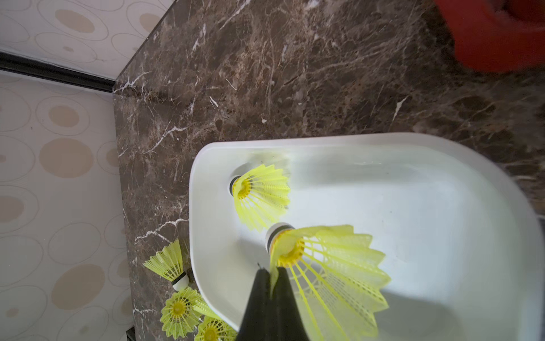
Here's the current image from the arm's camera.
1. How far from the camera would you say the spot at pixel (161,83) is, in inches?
Maybe 15.2 inches.
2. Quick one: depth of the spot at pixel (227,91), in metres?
Looks like 0.268 metres.
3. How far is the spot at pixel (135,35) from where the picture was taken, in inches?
I'd say 17.9 inches.
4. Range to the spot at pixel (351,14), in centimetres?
It's 16.7 centimetres away.
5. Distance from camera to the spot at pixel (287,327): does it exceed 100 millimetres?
no
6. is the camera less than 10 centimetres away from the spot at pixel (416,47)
no
